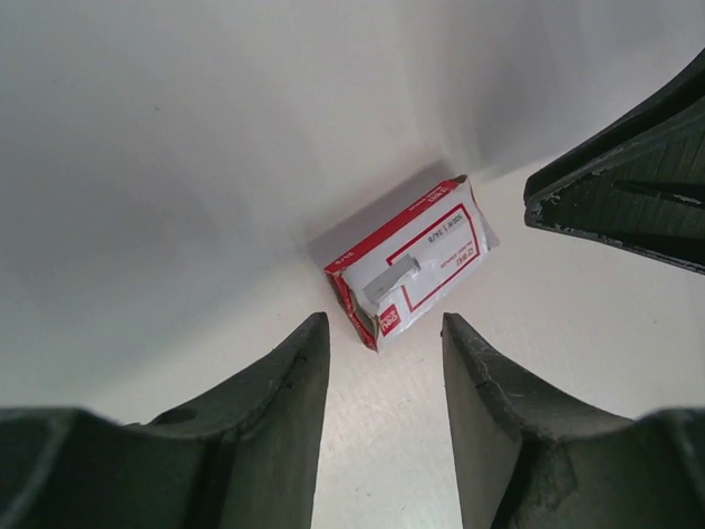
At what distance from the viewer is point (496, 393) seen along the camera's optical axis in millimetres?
82

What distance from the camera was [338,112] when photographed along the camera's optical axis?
18.5 centimetres

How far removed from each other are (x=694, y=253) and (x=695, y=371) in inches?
8.65

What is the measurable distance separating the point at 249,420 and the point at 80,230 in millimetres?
105

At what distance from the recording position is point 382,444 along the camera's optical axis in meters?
0.202

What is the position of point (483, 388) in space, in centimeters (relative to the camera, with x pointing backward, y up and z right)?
(-8.6, -2.3, 2.4)

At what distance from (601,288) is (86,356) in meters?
0.255

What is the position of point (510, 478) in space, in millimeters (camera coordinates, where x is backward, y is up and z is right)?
(-62, -28, 21)

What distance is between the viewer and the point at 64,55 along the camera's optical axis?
0.144m

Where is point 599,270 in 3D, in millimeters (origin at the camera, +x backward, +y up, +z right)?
(-267, -4, 143)

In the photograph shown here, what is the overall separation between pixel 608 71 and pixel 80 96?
0.260 metres

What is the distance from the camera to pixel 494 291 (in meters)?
0.228

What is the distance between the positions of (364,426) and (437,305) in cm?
6.1

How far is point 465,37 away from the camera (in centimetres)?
21.2

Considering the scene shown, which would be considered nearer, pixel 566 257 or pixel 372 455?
pixel 372 455

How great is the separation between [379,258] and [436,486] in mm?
114

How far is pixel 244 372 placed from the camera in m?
0.099

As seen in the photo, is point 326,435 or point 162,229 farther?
point 326,435

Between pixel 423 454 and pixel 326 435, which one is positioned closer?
pixel 326 435

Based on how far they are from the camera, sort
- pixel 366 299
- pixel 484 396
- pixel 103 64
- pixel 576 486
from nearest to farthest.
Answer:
pixel 576 486 → pixel 484 396 → pixel 103 64 → pixel 366 299

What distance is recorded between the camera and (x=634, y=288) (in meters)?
0.285

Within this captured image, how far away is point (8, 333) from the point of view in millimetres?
140

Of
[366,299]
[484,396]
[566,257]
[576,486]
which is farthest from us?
[566,257]
